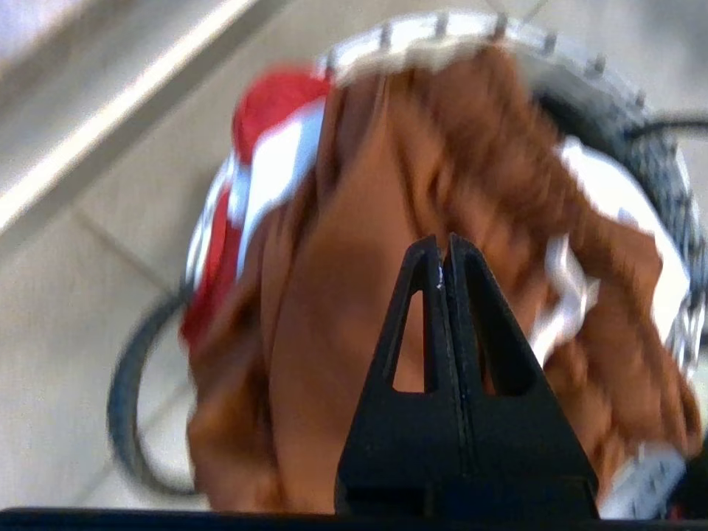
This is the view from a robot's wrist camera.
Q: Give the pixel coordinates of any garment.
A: column 339, row 310
